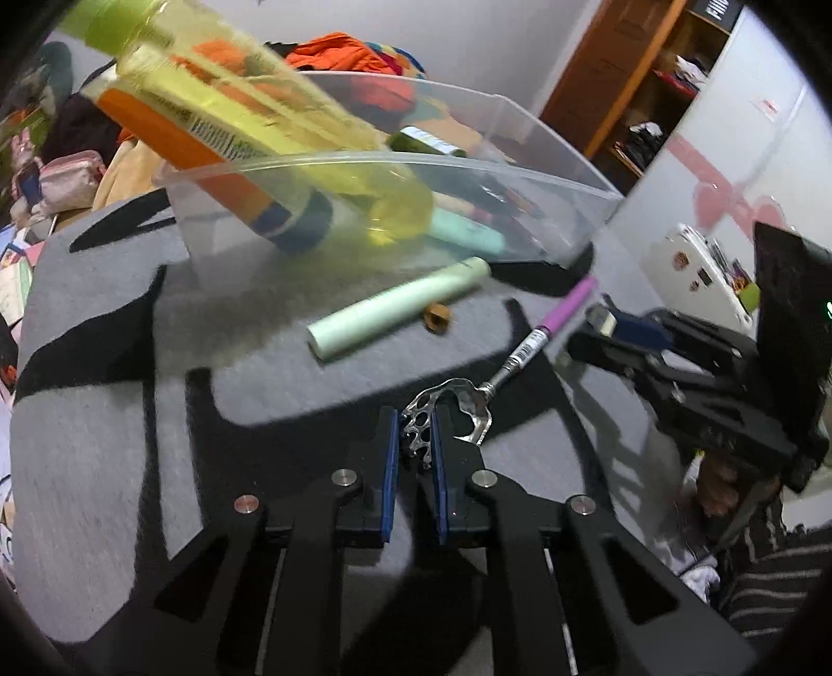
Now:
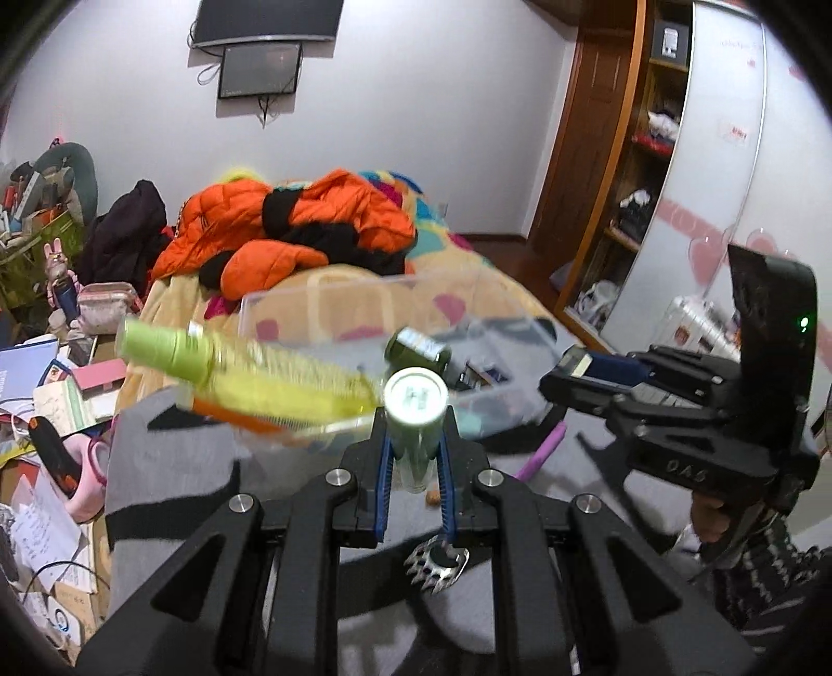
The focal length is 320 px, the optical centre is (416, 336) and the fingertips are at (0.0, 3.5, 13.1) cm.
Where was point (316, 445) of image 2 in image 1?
[277, 214]
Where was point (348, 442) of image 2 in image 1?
[326, 225]
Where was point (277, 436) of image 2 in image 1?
[217, 181]
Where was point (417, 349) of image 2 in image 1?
[425, 143]
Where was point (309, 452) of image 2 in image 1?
[263, 232]
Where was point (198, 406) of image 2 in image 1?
[110, 102]
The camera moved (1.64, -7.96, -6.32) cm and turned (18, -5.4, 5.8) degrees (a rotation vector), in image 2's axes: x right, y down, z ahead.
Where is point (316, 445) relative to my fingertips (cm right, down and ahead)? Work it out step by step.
Same point in image 1: (277, 214)
Lens distortion: too large to triangulate
Depth by eye: about 18.9 cm
Right of the camera: about -6.4 cm
Down from the camera: about 7.0 cm
Offset = (right, down, depth) - fingertips = (-6.4, 7.0, 18.9) - (0.0, 3.5, 13.1) = (-6.4, 3.5, 5.8) cm
If I closed now, would that point be between the fingertips? no
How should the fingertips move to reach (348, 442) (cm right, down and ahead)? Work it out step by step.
Same point in image 1: (326, 225)
Lens distortion: too large to triangulate
Depth by eye: about 19.5 cm
Right of the camera: about -4.4 cm
Down from the camera: about 6.9 cm
Offset = (right, down, depth) - fingertips = (-4.4, 6.9, 19.5) - (0.0, 3.5, 13.1) = (-4.4, 3.4, 6.4) cm
If I closed now, would that point be between the fingertips? no
